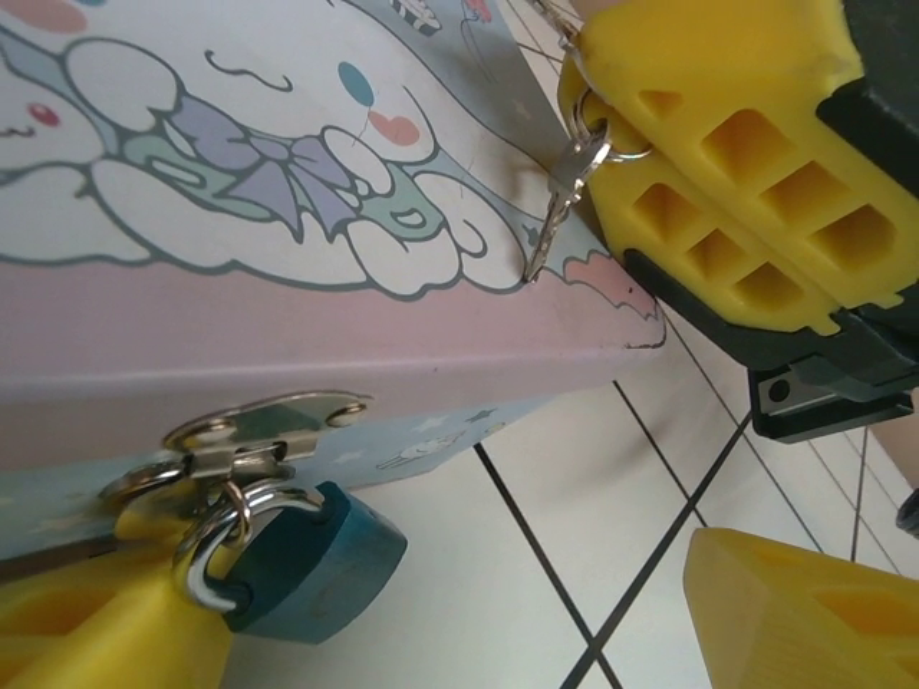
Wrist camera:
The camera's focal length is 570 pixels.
the key near (585,154) alignment move from the tool axis = 0.8 inches right, then 2.3 inches up
the padlock near (320,560) left-right offset from the fingertips = 0.9 inches left
